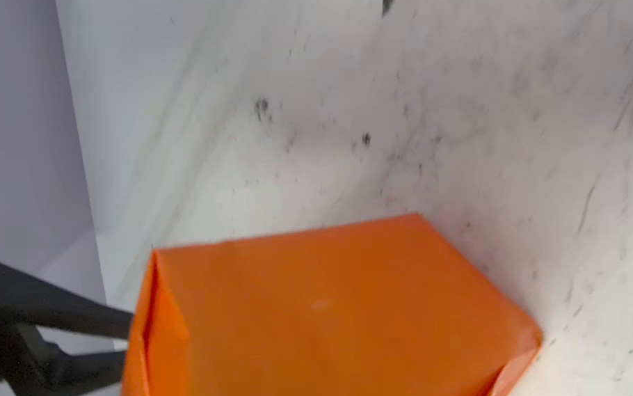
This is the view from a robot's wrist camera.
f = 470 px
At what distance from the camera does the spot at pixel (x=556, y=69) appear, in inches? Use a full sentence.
In this image, the depth of the spot at pixel (x=556, y=69) is roughly 6.7 in.
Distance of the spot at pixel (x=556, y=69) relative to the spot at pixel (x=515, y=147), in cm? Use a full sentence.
The distance of the spot at pixel (x=515, y=147) from the spot at pixel (x=556, y=69) is about 3.2 cm.
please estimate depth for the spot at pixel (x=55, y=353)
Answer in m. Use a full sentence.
In this image, the depth of the spot at pixel (x=55, y=353) is roughly 0.221 m.
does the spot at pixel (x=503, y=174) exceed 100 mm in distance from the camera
Yes
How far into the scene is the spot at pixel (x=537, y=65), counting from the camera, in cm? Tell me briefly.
The spot at pixel (x=537, y=65) sits 17.5 cm from the camera.
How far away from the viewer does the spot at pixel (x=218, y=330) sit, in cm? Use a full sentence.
In this image, the depth of the spot at pixel (x=218, y=330) is roughly 13.3 cm.
